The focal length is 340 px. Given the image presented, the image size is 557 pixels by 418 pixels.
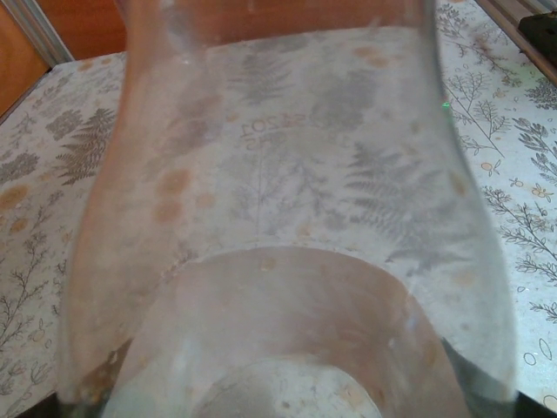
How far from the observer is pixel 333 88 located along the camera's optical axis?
372 millimetres

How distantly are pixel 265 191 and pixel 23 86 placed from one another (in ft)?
1.899

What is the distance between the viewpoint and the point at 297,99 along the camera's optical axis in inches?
14.52

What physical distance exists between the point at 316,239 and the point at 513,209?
0.485 feet

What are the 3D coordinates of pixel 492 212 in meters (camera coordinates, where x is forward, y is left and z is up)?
(0.252, -0.159, -0.003)

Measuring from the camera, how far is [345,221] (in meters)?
0.266

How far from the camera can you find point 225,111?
37.0 cm

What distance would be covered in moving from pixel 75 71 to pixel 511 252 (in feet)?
2.231

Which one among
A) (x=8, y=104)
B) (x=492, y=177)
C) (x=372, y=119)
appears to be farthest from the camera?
(x=8, y=104)

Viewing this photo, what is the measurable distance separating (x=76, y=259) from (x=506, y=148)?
38.4 cm

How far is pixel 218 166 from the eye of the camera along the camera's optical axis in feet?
1.067

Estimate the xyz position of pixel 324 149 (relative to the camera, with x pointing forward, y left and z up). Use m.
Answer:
(0.320, -0.042, 0.056)

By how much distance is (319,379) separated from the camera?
196mm

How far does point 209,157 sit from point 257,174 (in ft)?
0.183

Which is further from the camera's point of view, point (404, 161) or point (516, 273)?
point (404, 161)

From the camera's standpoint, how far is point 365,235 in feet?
0.836

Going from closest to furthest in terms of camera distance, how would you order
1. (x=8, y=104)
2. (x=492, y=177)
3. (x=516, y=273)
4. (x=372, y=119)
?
(x=516, y=273), (x=492, y=177), (x=372, y=119), (x=8, y=104)

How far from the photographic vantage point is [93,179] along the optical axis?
370 mm

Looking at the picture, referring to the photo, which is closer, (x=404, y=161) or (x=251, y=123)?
(x=404, y=161)

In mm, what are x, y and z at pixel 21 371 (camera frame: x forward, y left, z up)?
(239, 183, -116)

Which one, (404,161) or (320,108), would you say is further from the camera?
(320,108)

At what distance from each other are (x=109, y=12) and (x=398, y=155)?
0.597m

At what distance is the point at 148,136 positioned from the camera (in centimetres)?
36.8
